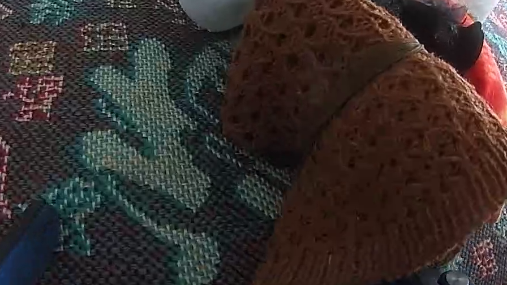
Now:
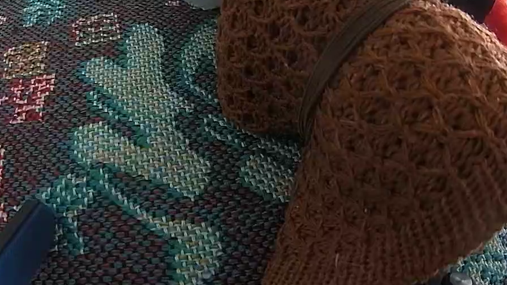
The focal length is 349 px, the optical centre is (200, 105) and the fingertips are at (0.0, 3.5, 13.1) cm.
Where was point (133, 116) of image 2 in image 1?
[141, 128]
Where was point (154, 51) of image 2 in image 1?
[161, 66]
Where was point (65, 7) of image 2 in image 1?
[73, 9]
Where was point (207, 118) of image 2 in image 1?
[209, 137]
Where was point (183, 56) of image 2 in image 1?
[188, 75]
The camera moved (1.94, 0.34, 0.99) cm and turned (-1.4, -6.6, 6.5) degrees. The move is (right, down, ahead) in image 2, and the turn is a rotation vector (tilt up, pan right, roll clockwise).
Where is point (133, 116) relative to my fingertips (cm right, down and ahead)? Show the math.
In image 1: (141, 128)
Lens distortion: small
Without the rotation = (141, 128) rotated by (1.4, 6.6, -6.5) degrees = (184, 123)
Parallax in x = 184 - 133 = 51 px
Pixels from centre = 184 - 200 = -16 px
Depth = (focal length * move right - pixels from centre * move ahead) / parallax = (349 * 1.94 - (-16) * 0.99) / 51 = (677.06 - (-15.84)) / 51 = 692.9 / 51 = 13.6 cm
Right of the camera = (x - centre x) * depth / focal length = (133 - 200) * 13.6 / 349 = -2.6 cm
Down from the camera = (y - centre y) * depth / focal length = (116 - 105) * 13.6 / 349 = 0.4 cm
Offset = (right, down, depth) - fingertips = (-2.6, 0.4, 13.6) - (0.0, 3.5, 13.1) = (-2.6, -3.1, 0.5) cm
Between the fingers? no
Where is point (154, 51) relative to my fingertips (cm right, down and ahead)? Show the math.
In image 1: (161, 66)
Lens distortion: small
Without the rotation = (161, 66) rotated by (1.4, 6.6, -6.5) degrees = (197, 60)
Parallax in x = 197 - 154 = 43 px
Pixels from centre = 197 - 200 = -3 px
Depth = (focal length * move right - pixels from centre * move ahead) / parallax = (349 * 1.94 - (-3) * 0.99) / 43 = (677.06 - (-2.97)) / 43 = 680.03 / 43 = 15.8 cm
Right of the camera = (x - centre x) * depth / focal length = (154 - 200) * 15.8 / 349 = -2.1 cm
Down from the camera = (y - centre y) * depth / focal length = (51 - 105) * 15.8 / 349 = -2.4 cm
Offset = (right, down, depth) - fingertips = (-2.1, -2.4, 15.8) - (0.0, 3.5, 13.1) = (-2.1, -5.9, 2.7) cm
Between the fingers? no
